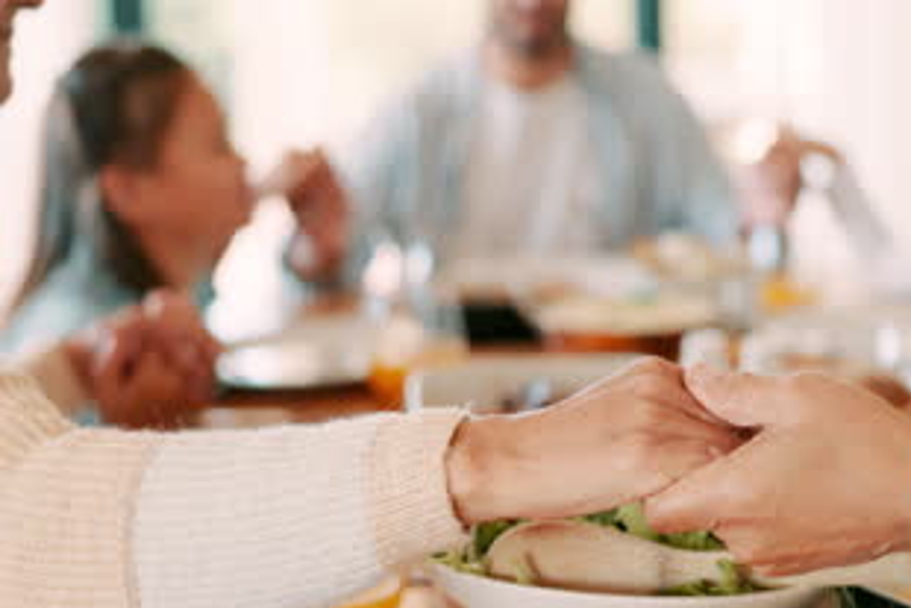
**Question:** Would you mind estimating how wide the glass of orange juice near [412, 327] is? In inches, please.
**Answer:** around 3.1 in

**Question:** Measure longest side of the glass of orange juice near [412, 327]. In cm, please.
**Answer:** around 15.5 cm

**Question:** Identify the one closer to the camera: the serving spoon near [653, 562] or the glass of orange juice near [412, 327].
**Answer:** the serving spoon

